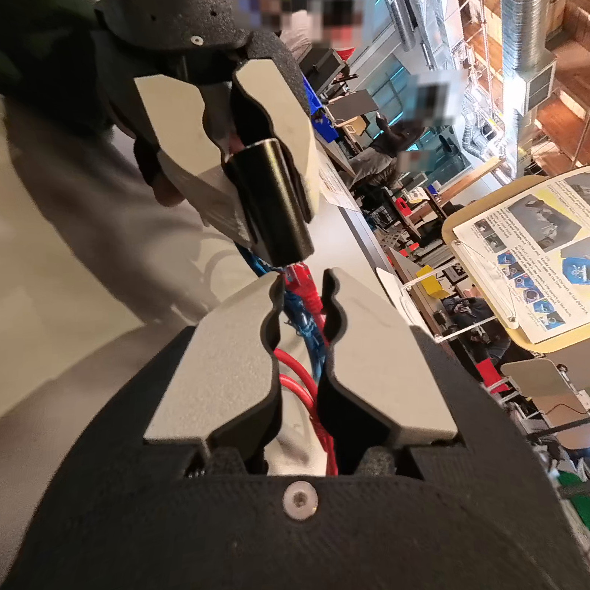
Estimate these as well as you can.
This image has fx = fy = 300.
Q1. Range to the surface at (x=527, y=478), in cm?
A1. 5.5

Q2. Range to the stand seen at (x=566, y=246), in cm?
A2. 55.6

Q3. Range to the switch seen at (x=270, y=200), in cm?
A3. 12.1

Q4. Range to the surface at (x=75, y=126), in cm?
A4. 21.9

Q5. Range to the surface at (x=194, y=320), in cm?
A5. 20.4

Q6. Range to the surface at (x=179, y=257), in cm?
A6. 22.6

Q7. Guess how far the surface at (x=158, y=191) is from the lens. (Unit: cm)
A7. 16.4

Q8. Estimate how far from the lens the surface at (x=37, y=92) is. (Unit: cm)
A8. 19.6

